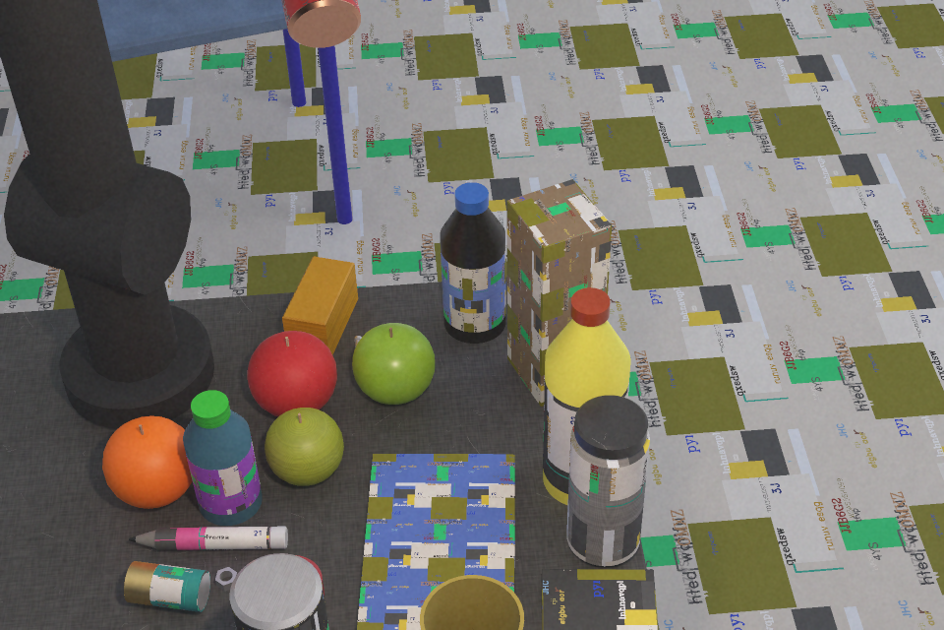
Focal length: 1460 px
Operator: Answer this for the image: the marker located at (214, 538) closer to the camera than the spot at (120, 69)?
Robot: Yes
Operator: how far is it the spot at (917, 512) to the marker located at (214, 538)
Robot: 1.30 metres
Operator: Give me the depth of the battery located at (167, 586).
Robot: 1.15 metres
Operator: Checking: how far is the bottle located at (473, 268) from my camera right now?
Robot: 1.31 metres
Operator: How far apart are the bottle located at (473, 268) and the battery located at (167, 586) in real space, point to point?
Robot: 0.39 metres
